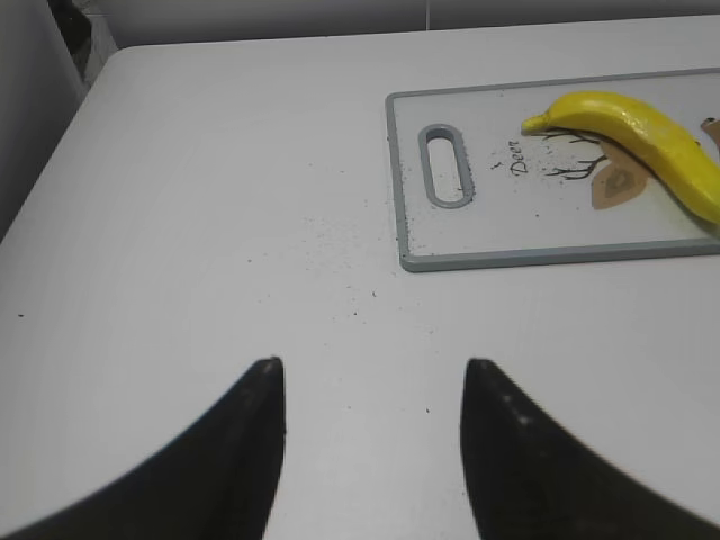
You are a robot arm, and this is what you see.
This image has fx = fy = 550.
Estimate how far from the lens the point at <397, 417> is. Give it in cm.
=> 34.8 cm.
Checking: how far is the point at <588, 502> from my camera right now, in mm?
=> 71 mm.
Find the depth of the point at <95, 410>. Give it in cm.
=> 36.6 cm.
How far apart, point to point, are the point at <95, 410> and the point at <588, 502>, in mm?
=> 366 mm.
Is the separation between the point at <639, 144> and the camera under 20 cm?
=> No.
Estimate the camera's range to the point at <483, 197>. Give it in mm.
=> 464 mm.
